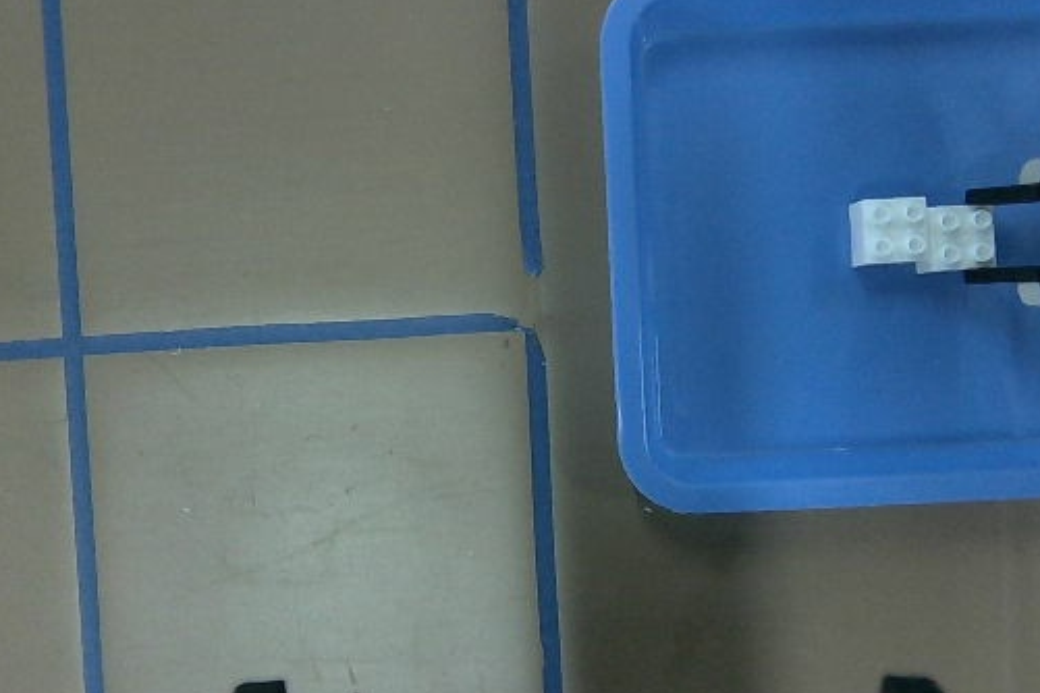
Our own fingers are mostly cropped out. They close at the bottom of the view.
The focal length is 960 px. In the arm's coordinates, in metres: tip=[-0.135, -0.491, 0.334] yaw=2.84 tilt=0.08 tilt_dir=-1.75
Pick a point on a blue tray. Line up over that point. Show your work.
Blue tray: at (791, 380)
Spot straight below the gripper: (545, 436)
Error right in the image ≈ 0.127 m
Error up in the image ≈ 0.028 m
Image right, in the arm's axes = (cos(yaw), sin(yaw)) = (cos(2.84), sin(2.84)) = (-0.955, 0.297)
Image up, in the arm's axes = (-sin(yaw), cos(yaw)) = (-0.297, -0.955)
Move = error right · image right + error up · image up = 0.127 · (-0.955, 0.297) + 0.028 · (-0.297, -0.955) = (-0.130, 0.011) m
Target = tip + move = (-0.135, -0.491) + (-0.130, 0.011) = (-0.265, -0.480) m
Length of the move = √((-0.130)² + 0.011²) = 0.130 m
Lined up to begin with (within 0.02 m)? 0.130 ≥ 0.02, so no
